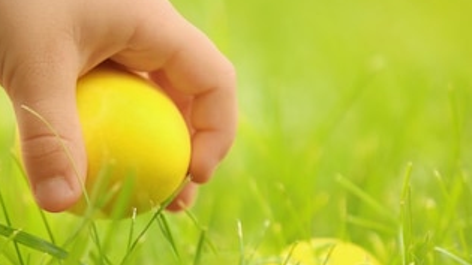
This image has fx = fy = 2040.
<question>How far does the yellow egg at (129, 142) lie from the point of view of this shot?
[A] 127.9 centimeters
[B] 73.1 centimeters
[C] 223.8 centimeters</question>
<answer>[B]</answer>
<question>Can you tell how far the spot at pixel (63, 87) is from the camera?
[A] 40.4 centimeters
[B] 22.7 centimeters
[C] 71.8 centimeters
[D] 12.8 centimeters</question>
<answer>[C]</answer>
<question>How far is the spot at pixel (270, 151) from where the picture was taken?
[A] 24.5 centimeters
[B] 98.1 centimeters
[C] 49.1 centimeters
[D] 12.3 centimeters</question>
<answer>[B]</answer>
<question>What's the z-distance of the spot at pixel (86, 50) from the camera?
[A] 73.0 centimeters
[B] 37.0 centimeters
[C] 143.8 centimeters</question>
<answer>[A]</answer>
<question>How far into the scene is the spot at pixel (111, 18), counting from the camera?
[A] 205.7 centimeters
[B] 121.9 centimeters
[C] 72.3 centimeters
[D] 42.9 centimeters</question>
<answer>[C]</answer>
